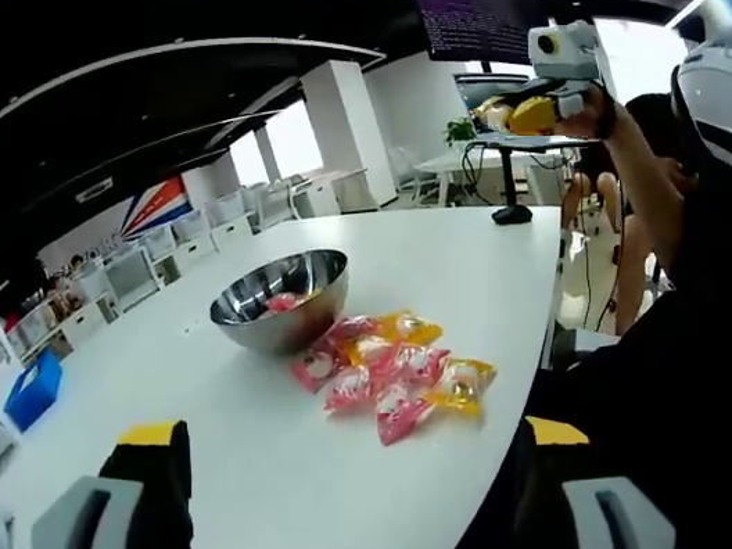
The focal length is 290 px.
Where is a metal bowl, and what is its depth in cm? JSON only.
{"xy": [311, 272], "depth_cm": 44.4}
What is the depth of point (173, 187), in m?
6.242
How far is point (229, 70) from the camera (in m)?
2.815
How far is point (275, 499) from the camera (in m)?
0.188
